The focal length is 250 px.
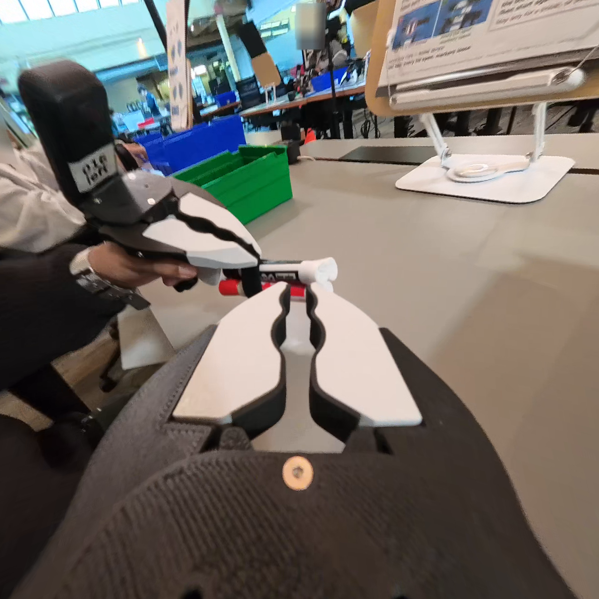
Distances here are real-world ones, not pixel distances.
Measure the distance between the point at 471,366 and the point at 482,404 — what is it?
0.032m

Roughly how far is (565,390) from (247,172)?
0.511m

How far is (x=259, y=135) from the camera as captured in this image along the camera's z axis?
108.0 cm

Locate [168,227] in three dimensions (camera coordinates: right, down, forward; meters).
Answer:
(-0.110, -0.060, 0.211)

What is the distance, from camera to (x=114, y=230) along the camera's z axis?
204 mm

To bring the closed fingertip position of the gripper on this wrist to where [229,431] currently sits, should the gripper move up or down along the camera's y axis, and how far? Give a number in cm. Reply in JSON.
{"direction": "down", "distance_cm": 3.9}

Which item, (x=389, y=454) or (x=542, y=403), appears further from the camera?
(x=542, y=403)

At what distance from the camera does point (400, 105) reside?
37.7cm

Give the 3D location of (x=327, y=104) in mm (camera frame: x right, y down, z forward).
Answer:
(233, -1626, 2097)

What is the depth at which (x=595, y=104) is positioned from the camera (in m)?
1.362

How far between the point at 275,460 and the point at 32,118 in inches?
9.73

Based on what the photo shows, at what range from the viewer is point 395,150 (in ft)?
2.104

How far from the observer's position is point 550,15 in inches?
9.94

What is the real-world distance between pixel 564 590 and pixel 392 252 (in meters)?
0.334

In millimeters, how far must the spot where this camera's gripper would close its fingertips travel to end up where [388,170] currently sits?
536

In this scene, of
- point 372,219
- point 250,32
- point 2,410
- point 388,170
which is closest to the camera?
point 372,219

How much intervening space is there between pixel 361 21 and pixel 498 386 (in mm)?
2325

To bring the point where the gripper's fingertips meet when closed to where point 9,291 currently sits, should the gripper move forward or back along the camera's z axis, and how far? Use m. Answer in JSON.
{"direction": "forward", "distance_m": 0.105}

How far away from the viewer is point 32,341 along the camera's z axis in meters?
0.269

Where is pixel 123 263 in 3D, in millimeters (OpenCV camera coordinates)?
(-168, -35, 240)

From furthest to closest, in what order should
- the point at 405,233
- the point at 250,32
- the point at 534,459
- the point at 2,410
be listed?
the point at 250,32 > the point at 2,410 > the point at 405,233 > the point at 534,459

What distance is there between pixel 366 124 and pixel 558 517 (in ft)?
7.534

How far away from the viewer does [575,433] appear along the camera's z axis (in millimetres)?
163

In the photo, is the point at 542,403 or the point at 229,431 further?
the point at 542,403

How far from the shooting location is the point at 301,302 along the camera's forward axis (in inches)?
12.54

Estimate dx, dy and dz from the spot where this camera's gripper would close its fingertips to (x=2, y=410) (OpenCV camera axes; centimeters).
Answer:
(-158.1, 59.9, 119.5)

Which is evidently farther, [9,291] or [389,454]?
[9,291]
